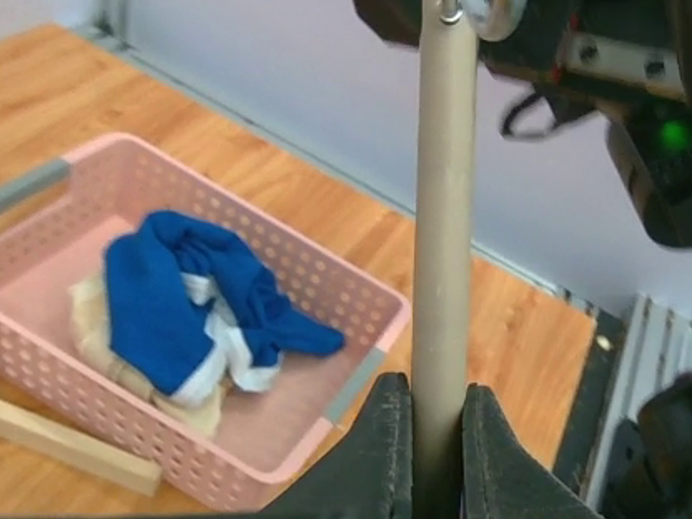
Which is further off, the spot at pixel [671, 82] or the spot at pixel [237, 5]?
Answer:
spot at pixel [237, 5]
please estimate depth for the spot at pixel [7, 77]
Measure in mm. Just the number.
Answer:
791
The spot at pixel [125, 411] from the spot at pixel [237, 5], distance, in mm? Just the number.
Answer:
565
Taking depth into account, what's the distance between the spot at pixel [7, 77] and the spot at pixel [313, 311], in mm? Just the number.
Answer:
417
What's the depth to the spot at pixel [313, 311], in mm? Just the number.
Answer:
631
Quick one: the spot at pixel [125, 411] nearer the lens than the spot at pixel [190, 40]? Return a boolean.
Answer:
true
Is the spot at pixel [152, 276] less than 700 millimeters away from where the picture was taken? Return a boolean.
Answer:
true
